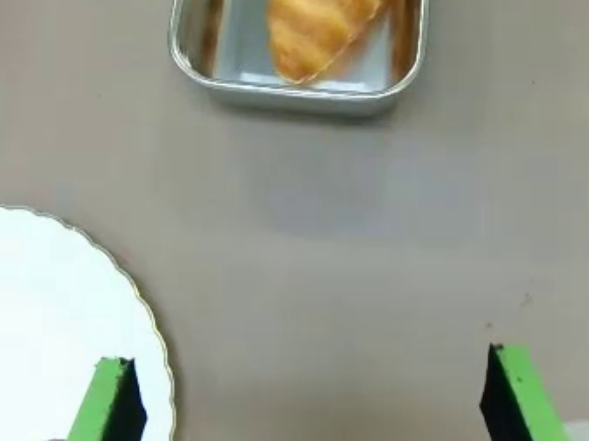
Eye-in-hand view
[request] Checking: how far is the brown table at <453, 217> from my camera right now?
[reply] about 33.6 centimeters
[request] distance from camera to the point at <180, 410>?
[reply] about 33.1 centimeters
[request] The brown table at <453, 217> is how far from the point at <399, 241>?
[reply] about 3.3 centimeters
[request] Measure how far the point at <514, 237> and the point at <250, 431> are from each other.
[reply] about 17.7 centimeters
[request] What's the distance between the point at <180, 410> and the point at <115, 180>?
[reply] about 13.5 centimeters
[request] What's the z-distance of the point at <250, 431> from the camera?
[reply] about 32.7 centimeters
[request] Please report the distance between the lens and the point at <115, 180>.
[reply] about 35.2 centimeters
